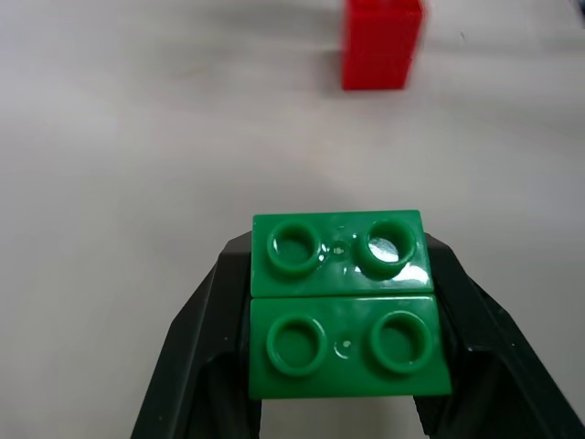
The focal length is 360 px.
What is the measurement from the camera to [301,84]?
0.590 feet

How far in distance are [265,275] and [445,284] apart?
0.04m

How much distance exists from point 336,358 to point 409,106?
0.468 ft

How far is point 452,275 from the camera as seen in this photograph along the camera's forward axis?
0.239ft

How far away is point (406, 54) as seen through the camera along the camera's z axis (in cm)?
15.4

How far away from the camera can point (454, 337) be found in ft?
0.20

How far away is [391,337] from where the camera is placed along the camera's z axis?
64 mm

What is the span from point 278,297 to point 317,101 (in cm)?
13.0

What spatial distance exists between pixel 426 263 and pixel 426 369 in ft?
0.06

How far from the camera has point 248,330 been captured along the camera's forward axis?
6.6 centimetres

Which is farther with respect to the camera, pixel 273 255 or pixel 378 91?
pixel 378 91

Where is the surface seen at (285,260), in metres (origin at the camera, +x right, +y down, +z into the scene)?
(-0.001, 0.008, 0.071)

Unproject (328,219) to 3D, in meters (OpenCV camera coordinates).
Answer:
(0.007, 0.000, 0.074)

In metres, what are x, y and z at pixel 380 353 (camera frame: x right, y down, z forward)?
(0.015, 0.022, 0.061)

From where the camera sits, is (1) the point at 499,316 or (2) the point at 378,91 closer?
(1) the point at 499,316

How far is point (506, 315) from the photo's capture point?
0.06 metres

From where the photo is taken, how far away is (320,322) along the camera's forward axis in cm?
6.5

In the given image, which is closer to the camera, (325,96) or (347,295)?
(347,295)

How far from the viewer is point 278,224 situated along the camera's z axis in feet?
0.24

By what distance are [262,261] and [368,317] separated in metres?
0.02
